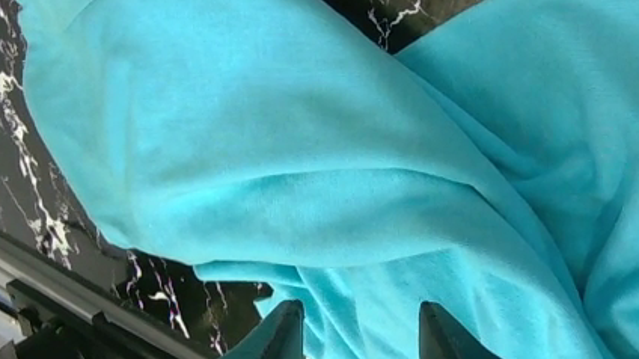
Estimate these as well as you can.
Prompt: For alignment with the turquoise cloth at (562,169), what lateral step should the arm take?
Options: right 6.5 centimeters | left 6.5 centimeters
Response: right 6.5 centimeters

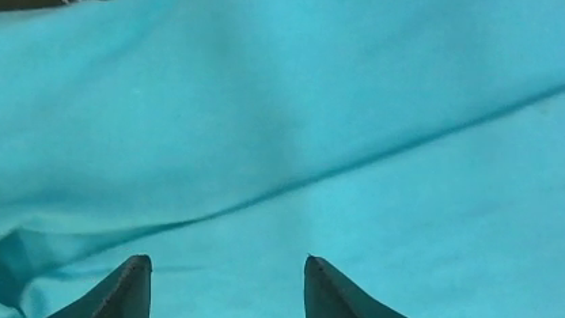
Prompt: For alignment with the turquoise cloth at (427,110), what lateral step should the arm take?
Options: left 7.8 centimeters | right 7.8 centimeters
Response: right 7.8 centimeters

